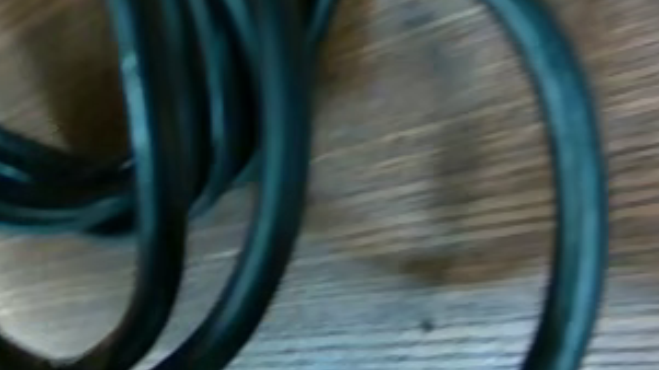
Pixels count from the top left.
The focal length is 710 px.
Which has the larger distance to the camera, the point at <377, 259> or the point at <550, 97>?
The point at <377, 259>

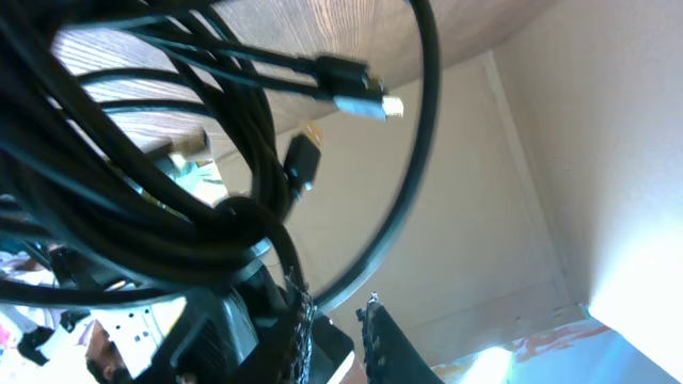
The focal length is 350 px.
Which has the larger distance to the camera, the point at <134, 83> or the point at <128, 156>?
The point at <134, 83>

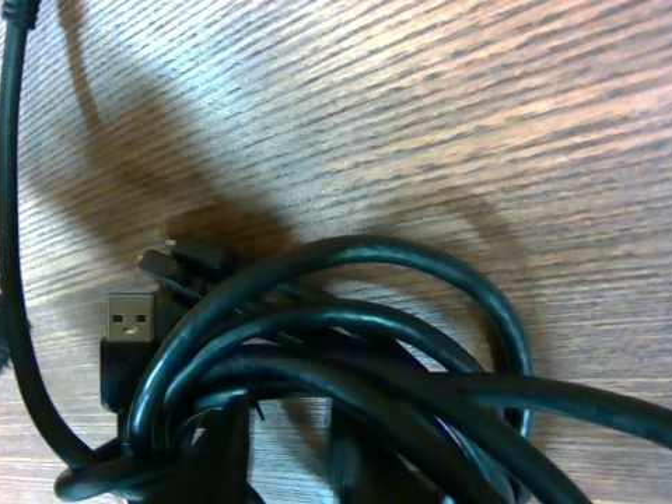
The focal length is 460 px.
Which has the larger distance to the camera, the point at <282, 326> or the point at <97, 424>?
The point at <97, 424>

